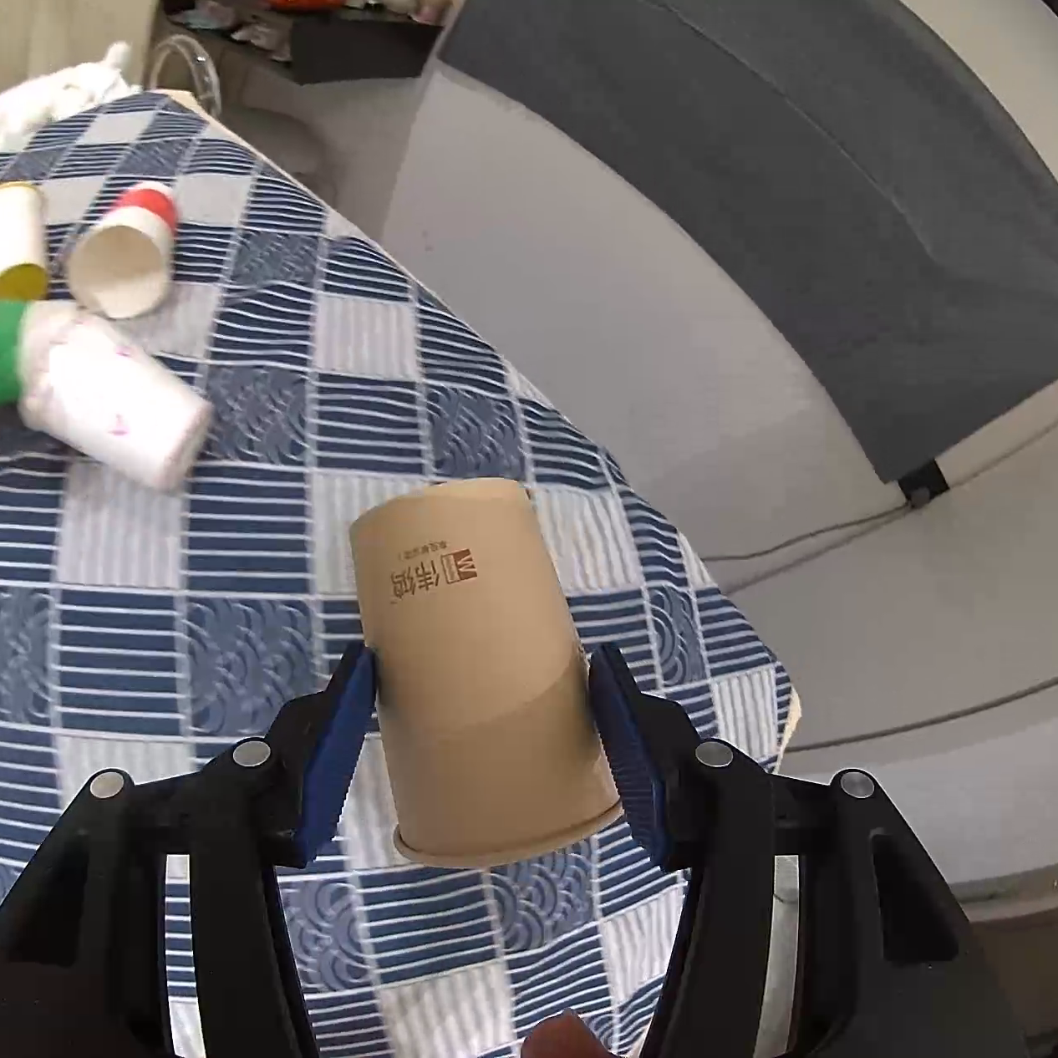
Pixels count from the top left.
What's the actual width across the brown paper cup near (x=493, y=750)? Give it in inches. 2 inches
